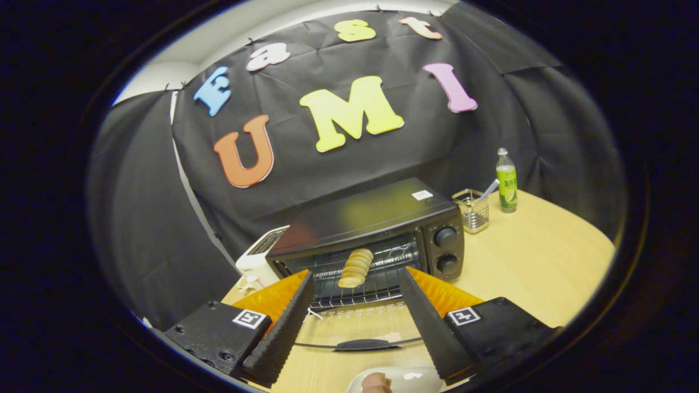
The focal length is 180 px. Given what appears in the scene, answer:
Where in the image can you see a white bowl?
(408, 382)

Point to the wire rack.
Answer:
[380,285]

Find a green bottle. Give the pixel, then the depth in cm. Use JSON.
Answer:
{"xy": [506, 181], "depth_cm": 36.5}

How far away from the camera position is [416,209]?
26.1cm

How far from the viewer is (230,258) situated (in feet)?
2.545

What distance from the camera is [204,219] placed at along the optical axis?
0.732 meters

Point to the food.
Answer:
(355, 268)

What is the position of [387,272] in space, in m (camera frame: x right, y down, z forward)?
(0.075, 0.174, 0.333)

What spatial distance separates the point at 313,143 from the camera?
66.6cm

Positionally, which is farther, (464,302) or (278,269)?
(278,269)

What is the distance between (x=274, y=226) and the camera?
0.713 metres

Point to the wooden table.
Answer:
[537,266]

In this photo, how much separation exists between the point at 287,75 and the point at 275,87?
8.8 cm

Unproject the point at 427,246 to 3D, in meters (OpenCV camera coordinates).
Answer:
(0.113, 0.083, 0.242)

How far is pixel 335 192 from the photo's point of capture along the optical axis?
67.2cm

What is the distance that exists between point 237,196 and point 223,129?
0.400 metres

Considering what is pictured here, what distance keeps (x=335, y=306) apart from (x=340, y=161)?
1.759 feet

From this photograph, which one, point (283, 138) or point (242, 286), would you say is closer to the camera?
point (242, 286)

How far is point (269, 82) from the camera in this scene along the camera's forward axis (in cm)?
64.9

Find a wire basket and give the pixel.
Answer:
(473, 210)

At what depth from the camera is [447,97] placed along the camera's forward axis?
0.575 m

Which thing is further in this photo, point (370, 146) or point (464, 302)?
point (370, 146)

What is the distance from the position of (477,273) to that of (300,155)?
27.27 inches
